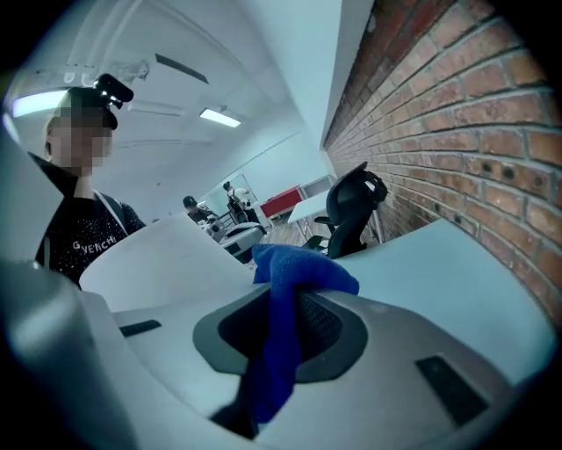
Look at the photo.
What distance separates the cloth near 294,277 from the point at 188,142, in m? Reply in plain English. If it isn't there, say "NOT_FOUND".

About 4.857 meters apart.

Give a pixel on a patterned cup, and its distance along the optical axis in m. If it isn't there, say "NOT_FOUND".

NOT_FOUND

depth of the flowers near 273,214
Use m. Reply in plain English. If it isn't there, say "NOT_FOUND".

NOT_FOUND

